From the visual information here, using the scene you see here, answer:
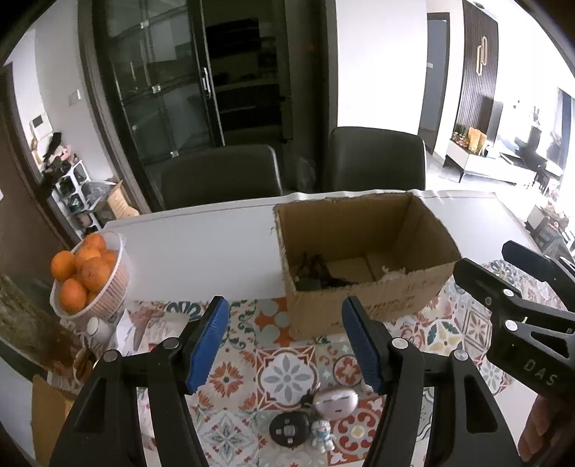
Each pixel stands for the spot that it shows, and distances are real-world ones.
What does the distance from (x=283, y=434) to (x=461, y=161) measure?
2.79m

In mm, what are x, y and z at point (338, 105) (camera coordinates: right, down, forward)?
(302, -755, 1136)

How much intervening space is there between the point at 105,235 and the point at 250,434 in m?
0.55

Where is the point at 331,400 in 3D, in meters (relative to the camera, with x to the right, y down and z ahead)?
(0.058, 0.215, 0.225)

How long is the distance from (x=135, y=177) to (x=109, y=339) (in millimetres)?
1560

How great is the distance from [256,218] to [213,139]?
1.07m

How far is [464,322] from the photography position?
0.30 metres

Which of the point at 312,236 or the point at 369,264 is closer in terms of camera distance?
the point at 312,236

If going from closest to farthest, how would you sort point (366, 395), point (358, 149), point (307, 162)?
point (366, 395) < point (358, 149) < point (307, 162)

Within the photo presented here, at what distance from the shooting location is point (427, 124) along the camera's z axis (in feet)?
8.53

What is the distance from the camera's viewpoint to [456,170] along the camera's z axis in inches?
80.34

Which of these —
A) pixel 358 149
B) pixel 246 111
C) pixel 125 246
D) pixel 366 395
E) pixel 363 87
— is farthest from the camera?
pixel 246 111

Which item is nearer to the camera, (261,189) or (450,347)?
(450,347)

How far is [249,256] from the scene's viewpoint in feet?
1.47

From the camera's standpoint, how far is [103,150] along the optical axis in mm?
1103

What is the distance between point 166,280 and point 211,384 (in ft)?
0.79

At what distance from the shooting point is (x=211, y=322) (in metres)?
0.08

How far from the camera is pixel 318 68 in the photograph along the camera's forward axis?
3.674 ft

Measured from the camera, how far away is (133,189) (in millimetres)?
1413

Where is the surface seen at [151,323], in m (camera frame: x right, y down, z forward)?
(-0.214, 0.138, 0.281)

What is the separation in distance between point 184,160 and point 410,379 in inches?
27.09

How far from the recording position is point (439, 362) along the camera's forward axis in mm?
60
